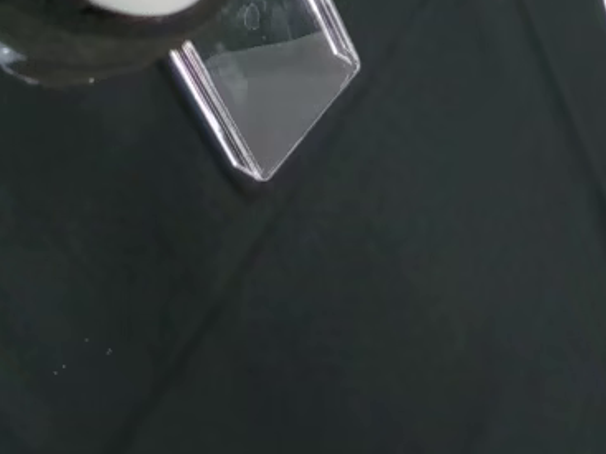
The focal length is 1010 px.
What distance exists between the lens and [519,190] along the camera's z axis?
0.630m

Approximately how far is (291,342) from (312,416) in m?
0.040

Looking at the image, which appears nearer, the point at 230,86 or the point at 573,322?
the point at 230,86

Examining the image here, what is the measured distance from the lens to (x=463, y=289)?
1.903ft

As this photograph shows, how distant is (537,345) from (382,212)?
0.183m

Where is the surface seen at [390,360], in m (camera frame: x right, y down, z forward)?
(0.046, 0.070, 0.527)

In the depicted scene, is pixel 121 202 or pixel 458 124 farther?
pixel 458 124

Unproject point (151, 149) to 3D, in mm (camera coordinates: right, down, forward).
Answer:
(-61, -31, 404)

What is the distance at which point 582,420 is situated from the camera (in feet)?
2.264

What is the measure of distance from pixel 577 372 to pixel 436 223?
0.638 ft

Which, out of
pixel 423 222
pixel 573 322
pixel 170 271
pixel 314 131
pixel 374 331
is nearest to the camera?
pixel 170 271

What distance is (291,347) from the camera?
0.468 m

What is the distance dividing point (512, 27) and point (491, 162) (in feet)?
0.283

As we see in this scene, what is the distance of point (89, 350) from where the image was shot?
38.0cm

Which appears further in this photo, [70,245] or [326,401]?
[326,401]

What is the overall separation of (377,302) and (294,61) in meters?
0.132

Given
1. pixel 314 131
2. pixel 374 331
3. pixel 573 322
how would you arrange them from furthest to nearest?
pixel 573 322, pixel 374 331, pixel 314 131

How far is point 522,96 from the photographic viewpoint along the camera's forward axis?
632 mm

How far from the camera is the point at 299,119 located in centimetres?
47.3

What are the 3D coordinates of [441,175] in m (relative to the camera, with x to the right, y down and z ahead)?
(0.077, -0.028, 0.565)

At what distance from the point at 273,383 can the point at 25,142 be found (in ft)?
0.543

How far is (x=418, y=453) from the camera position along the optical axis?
0.546 metres

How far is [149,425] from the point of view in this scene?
1.318ft
